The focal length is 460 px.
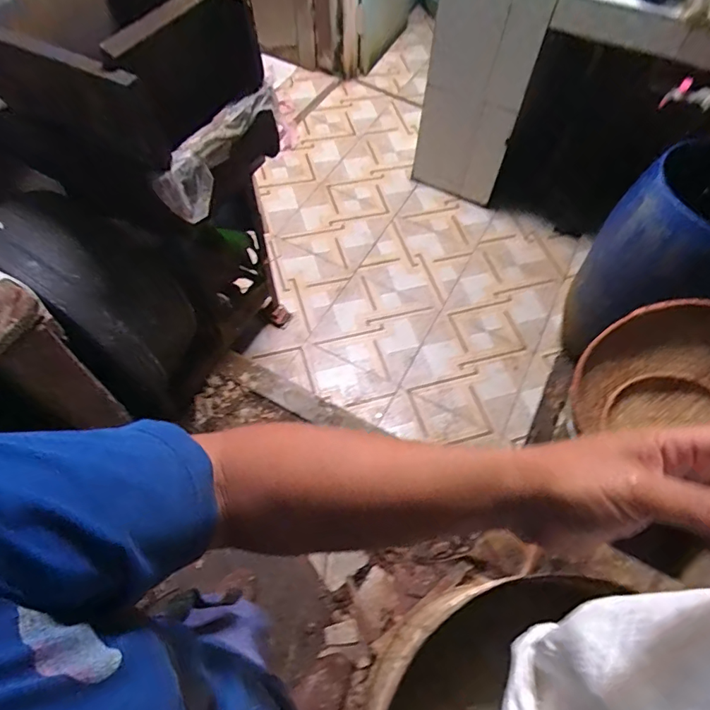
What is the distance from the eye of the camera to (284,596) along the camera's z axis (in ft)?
4.09

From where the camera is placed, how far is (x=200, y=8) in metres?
0.87

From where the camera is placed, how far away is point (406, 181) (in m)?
2.27

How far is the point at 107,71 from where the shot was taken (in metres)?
0.76

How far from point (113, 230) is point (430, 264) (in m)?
1.31

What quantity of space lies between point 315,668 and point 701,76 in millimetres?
1994

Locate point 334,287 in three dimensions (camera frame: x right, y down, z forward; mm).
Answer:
(-88, -285, 1961)

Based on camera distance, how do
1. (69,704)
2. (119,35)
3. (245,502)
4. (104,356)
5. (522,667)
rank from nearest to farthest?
(69,704) → (245,502) → (522,667) → (119,35) → (104,356)

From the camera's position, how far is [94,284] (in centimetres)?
103.0

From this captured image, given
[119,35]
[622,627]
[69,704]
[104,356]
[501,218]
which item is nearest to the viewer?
[69,704]

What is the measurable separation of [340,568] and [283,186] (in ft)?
5.52

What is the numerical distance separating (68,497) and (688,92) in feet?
6.20

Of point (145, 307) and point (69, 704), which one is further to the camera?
point (145, 307)

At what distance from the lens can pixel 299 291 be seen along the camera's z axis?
1921 mm

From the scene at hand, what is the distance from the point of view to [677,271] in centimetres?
128.9

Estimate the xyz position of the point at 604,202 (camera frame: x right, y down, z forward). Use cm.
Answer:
(110.4, -67.3, 205.3)

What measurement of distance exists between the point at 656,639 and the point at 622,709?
2.25 inches

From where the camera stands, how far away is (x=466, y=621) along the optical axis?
0.85 m

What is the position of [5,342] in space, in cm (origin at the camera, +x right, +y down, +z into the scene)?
(-54.5, -1.9, 72.4)

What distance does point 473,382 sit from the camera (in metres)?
1.76

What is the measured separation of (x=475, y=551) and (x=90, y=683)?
123.0 cm

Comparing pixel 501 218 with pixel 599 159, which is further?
pixel 501 218

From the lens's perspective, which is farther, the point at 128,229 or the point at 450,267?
the point at 450,267
